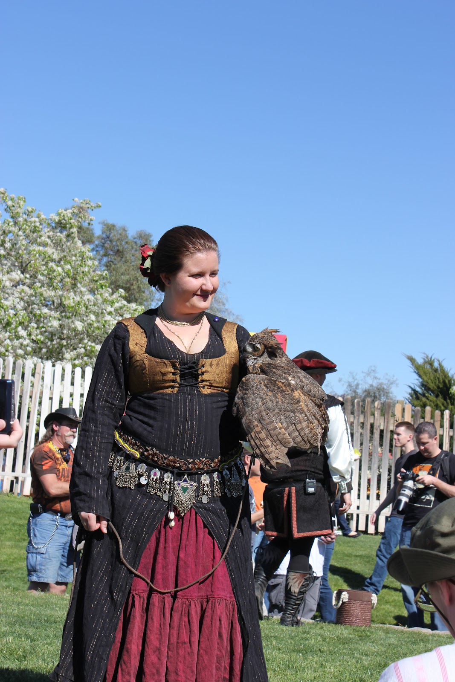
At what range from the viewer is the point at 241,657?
103 inches

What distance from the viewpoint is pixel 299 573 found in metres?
4.80

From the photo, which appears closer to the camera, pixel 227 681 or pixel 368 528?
pixel 227 681

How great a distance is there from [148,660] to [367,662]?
254 centimetres

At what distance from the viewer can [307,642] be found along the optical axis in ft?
16.5

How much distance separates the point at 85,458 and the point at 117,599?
1.87 feet

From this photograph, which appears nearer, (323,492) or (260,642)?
(260,642)

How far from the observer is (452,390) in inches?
784

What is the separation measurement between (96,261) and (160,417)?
1763 cm

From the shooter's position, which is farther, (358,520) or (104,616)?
(358,520)

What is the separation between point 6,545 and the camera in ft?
30.4

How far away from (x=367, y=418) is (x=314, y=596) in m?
5.08

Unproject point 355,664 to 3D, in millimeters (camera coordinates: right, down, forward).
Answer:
(856, 2158, 4508)

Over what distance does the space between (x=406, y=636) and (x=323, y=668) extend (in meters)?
1.60

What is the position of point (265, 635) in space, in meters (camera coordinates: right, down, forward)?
(0.28, 2.23, 5.10)

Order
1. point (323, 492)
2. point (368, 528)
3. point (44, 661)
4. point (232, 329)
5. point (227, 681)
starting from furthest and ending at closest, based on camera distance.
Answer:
point (368, 528) > point (323, 492) > point (44, 661) > point (232, 329) > point (227, 681)

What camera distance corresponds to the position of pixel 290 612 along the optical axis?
5.19 meters

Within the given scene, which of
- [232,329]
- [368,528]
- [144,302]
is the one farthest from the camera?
[144,302]

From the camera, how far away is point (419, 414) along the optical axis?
1181 cm

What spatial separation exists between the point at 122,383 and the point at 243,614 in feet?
3.49

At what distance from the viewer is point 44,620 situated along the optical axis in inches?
202

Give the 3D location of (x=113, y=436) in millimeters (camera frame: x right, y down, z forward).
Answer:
(-489, 411, 2902)

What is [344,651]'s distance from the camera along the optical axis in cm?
489
